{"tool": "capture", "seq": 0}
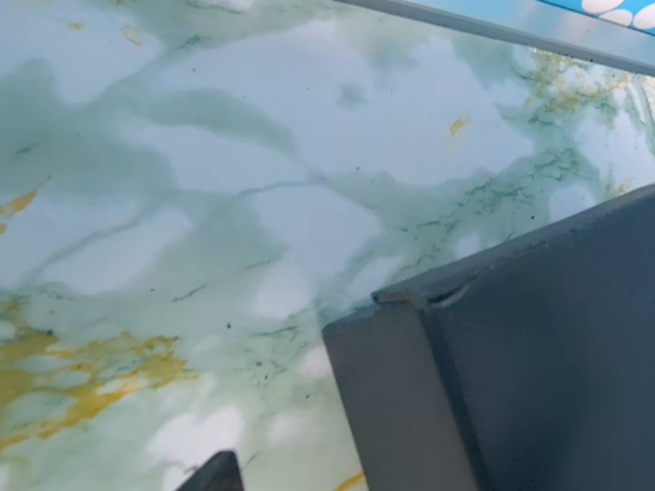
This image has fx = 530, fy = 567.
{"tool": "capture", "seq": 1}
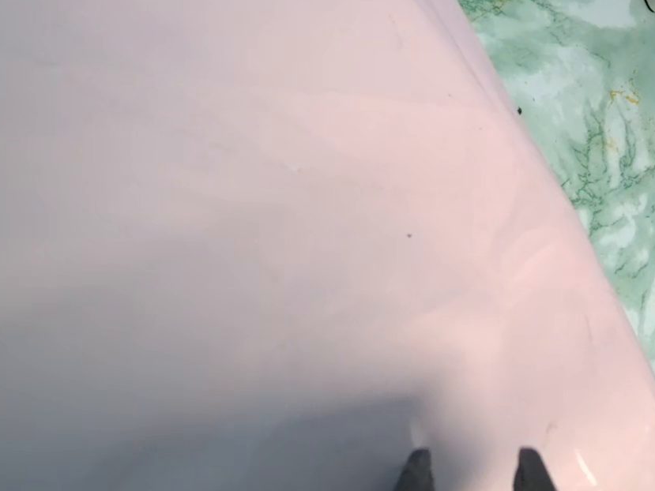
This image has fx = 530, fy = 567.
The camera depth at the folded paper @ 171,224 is 0.093 meters.
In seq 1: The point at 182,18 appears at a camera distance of 0.100 meters.
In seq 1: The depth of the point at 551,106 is 0.235 meters.
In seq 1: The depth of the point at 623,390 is 0.125 meters.
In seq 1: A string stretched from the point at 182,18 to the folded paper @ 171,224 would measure 0.035 meters.
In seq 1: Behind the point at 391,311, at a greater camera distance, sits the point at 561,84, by 0.134 meters.
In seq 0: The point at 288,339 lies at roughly 0.166 meters from the camera.
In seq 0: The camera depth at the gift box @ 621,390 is 0.109 meters.
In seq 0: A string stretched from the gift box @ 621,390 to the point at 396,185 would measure 0.100 meters.
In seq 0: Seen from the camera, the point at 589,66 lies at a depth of 0.230 meters.
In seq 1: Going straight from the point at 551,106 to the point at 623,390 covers 0.151 meters.
